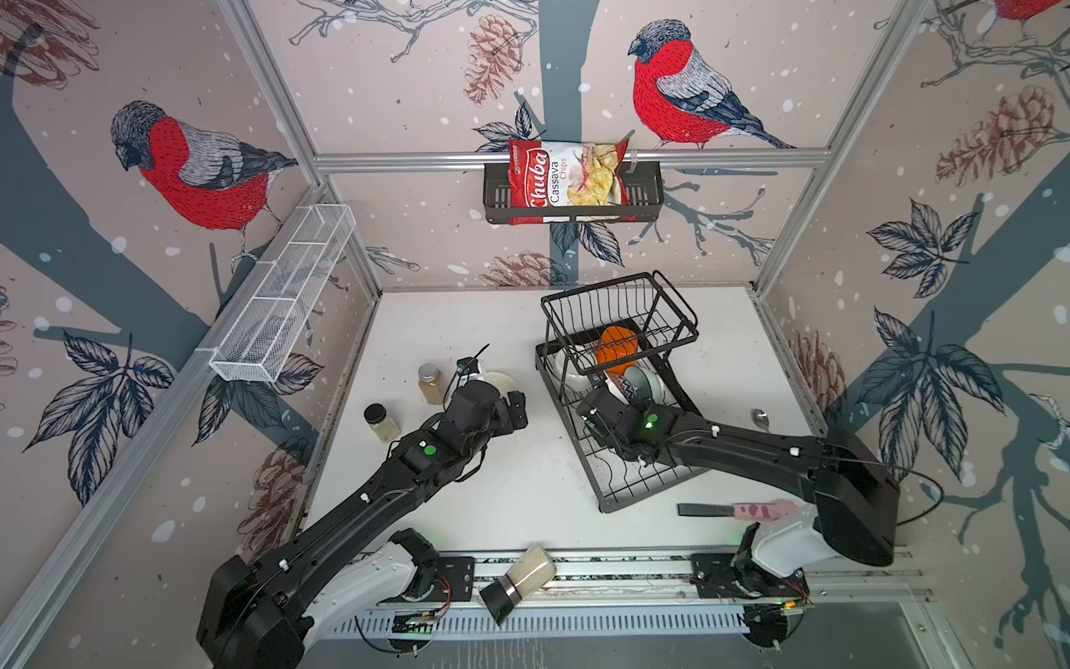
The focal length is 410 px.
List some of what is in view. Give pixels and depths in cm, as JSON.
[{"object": "red cassava chips bag", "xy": [540, 172], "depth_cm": 87.8}, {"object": "metal spoon", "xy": [760, 417], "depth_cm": 94.5}, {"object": "pink handled knife", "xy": [759, 509], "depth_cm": 79.9}, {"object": "black lidded spice jar", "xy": [374, 412], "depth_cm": 86.5}]
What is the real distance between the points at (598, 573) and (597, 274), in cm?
79.0
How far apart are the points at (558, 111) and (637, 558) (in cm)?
94.5
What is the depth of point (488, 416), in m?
0.616
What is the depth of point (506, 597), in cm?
69.0
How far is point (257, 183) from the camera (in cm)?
80.1
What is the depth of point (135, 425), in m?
0.559
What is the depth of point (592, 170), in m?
0.870
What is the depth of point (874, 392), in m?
0.841
